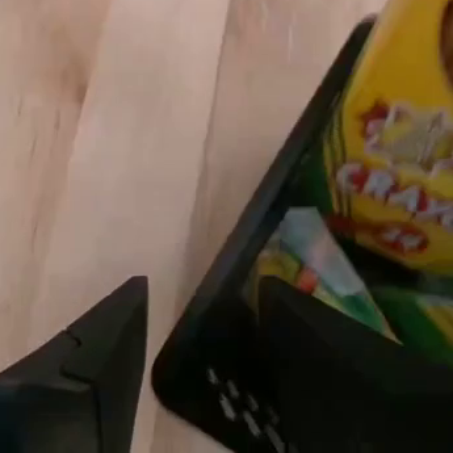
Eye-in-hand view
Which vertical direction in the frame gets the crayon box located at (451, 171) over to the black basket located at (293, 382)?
down

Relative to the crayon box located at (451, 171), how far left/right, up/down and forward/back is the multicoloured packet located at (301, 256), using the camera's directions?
2.1 centimetres to the left, then 1.7 centimetres down, then 1.9 centimetres forward

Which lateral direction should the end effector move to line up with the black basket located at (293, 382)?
right

